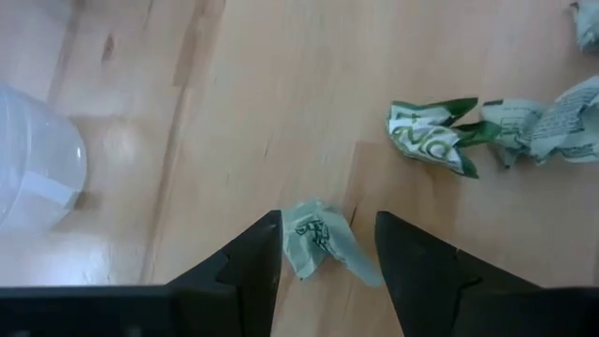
the spot at (114, 97) vs the spot at (445, 169) nearer = the spot at (445, 169)
straight-line distance the spot at (110, 197) to the spot at (263, 39) = 125 millimetres
farther target (the spot at (337, 269), the spot at (263, 39)) = the spot at (263, 39)
the spot at (474, 152) depth estimate = 116 millimetres
the spot at (337, 269) → the spot at (114, 97) length = 167 millimetres
measured depth of the spot at (342, 157) = 133 millimetres
camera-to-spot at (110, 197) distance = 176 millimetres
